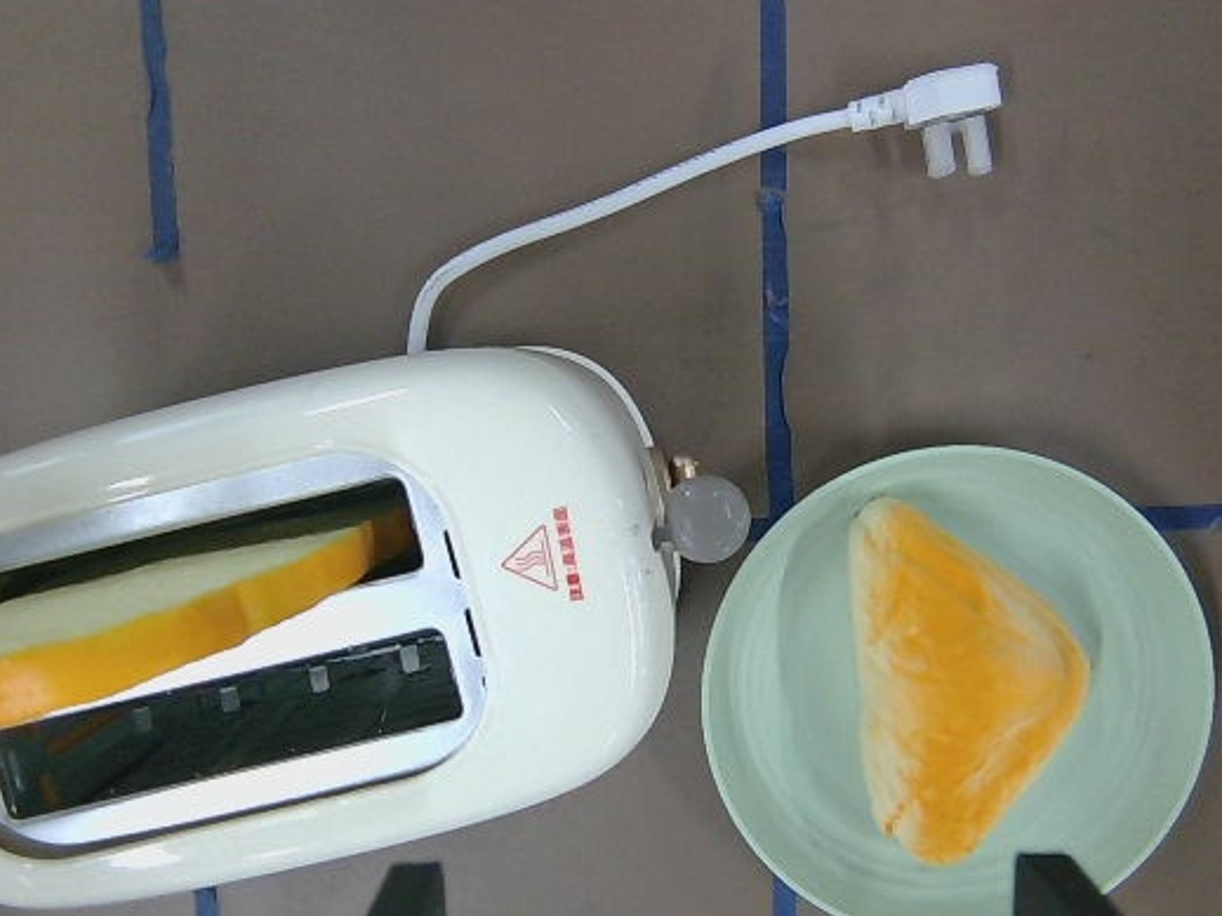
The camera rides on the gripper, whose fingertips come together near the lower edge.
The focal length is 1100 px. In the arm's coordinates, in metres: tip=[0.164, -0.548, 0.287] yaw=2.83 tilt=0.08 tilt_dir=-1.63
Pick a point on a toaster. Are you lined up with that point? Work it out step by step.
Toaster: pixel (474, 681)
Where the gripper would land: (689, 615)
Offset right in the image: about -0.061 m
Offset up in the image: about 0.004 m
Image right, in the arm's axes = (cos(yaw), sin(yaw)) = (cos(2.83), sin(2.83)) = (-0.952, 0.307)
Image up, in the arm's axes = (-sin(yaw), cos(yaw)) = (-0.307, -0.952)
Move = offset right * image right + offset up * image up = -0.061 * (-0.952, 0.307) + 0.004 * (-0.307, -0.952) = (0.057, -0.023) m
New position = tip + move = (0.164, -0.548) + (0.057, -0.023) = (0.221, -0.571) m
Length of the move = sqrt(0.057^2 + (-0.023)^2) = 0.061 m
Lined up (within 0.02 m)? 0.061 >= 0.02, so no
